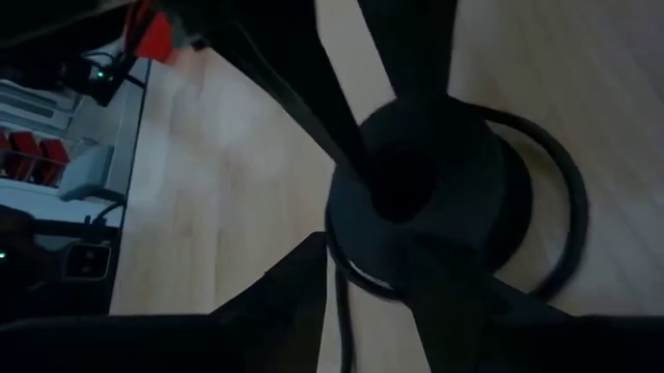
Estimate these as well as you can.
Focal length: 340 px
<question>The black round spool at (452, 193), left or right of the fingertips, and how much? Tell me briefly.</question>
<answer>2.8 cm right, roughly.</answer>
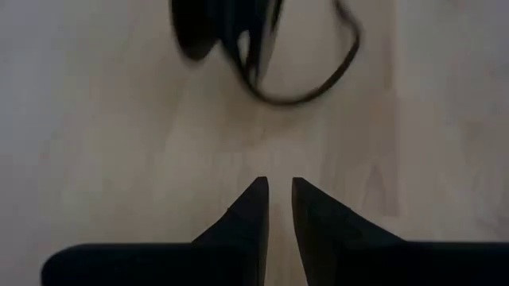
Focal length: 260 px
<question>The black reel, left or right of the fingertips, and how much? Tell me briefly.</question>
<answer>2.9 cm left, roughly.</answer>
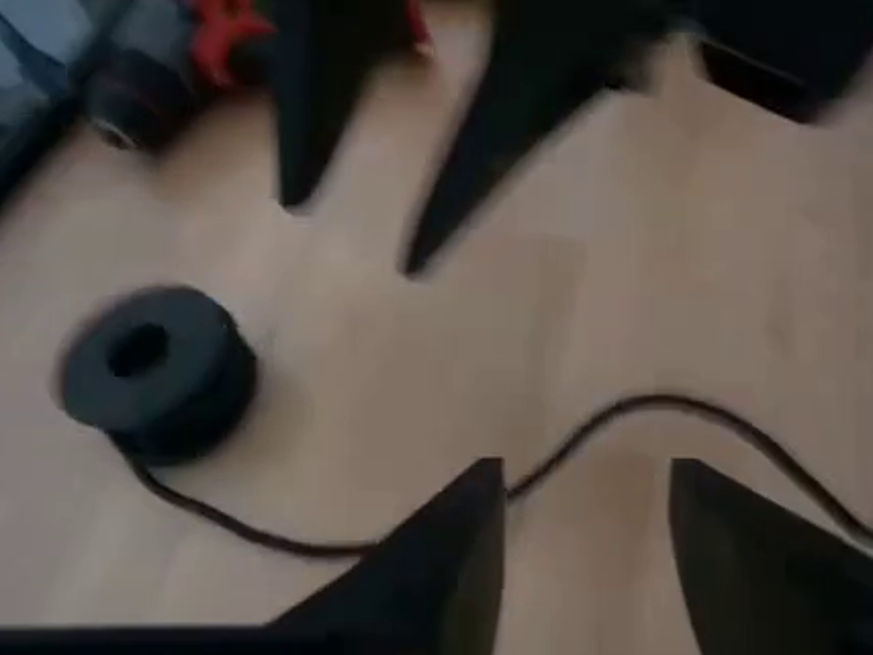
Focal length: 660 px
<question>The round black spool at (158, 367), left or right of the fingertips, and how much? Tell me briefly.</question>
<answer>15.2 cm left, roughly.</answer>
